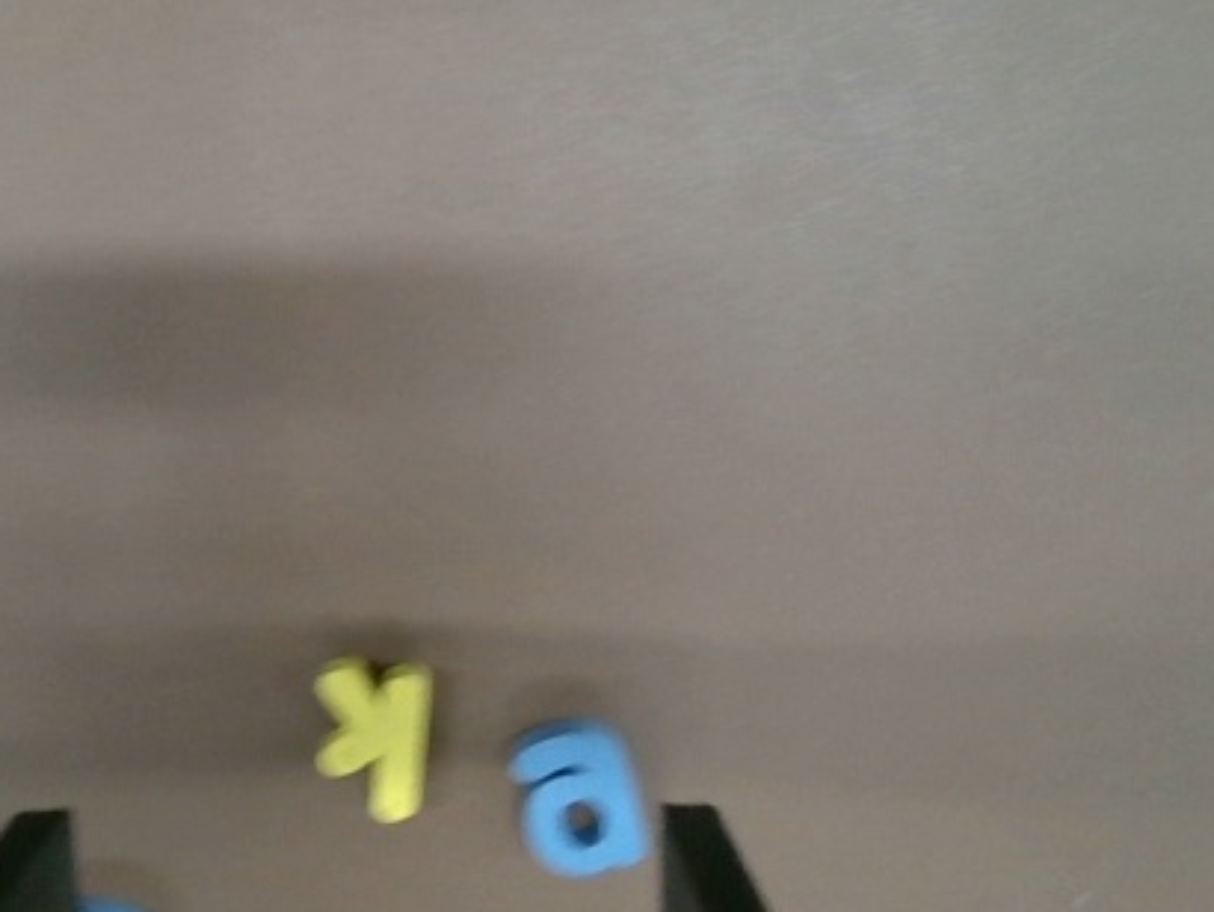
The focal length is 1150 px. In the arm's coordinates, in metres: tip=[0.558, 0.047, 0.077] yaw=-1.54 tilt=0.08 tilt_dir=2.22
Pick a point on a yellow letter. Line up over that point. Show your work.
Yellow letter: pixel (380, 732)
Where the gripper would land: (413, 640)
Offset right in the picture ≈ -0.007 m
Offset up in the picture ≈ -0.018 m
Picture right, in the arm's axes = (cos(yaw), sin(yaw)) = (cos(-1.54), sin(-1.54)) = (0.031, -1.000)
Picture up, in the arm's axes = (-sin(yaw), cos(yaw)) = (1.000, 0.031)
Move = offset right * picture right + offset up * picture up = -0.007 * (0.031, -1.000) + (-0.018) * (1.000, 0.031) = (-0.018, 0.006) m
New position = tip + move = (0.558, 0.047) + (-0.018, 0.006) = (0.540, 0.053) m
Length of the move = sqrt((-0.018)^2 + 0.006^2) = 0.019 m
Lined up to begin with (within 0.02 m)? 0.019 < 0.02, so yes
